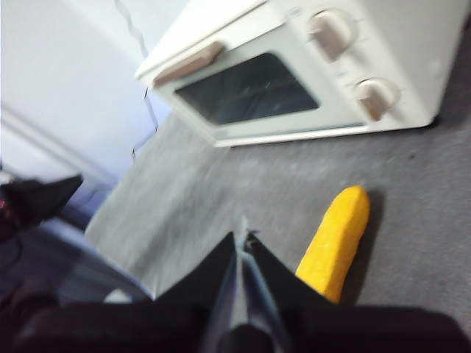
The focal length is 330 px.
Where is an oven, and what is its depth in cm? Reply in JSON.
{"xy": [294, 81], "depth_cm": 33.0}
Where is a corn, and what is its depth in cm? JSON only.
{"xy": [335, 243], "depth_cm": 29.4}
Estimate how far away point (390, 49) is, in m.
0.255
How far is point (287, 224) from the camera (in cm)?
39.1
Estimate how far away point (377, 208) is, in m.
0.322
